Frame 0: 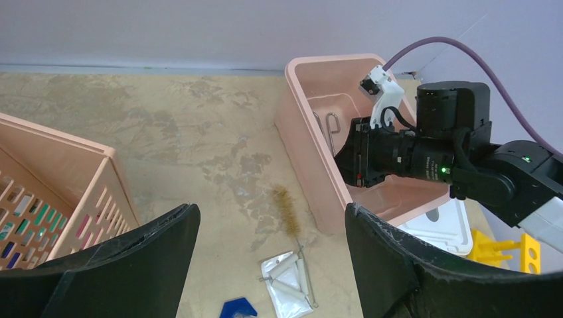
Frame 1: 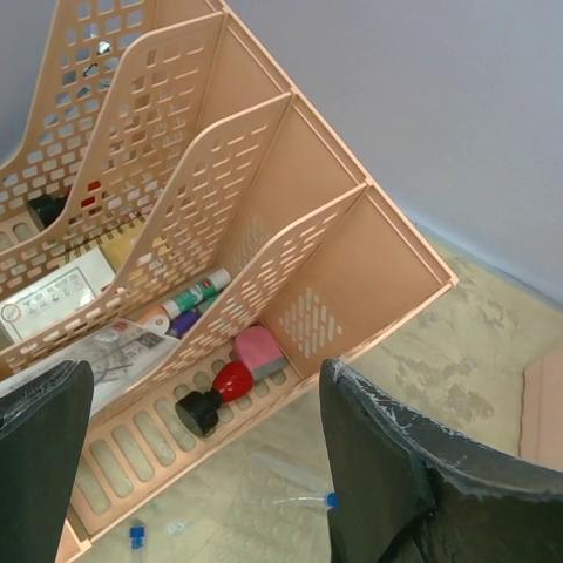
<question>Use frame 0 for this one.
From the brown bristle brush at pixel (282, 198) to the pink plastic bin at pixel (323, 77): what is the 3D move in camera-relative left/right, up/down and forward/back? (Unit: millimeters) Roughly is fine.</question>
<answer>74 mm right, 217 mm up and 11 mm forward</answer>
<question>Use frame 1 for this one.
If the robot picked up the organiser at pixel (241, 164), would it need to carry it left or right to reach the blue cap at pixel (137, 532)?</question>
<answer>left</answer>
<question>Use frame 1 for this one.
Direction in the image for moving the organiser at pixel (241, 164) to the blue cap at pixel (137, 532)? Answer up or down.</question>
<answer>down</answer>
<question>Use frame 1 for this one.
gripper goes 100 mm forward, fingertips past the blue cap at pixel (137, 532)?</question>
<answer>yes</answer>
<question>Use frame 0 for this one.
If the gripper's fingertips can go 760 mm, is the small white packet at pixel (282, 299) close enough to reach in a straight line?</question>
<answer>yes</answer>
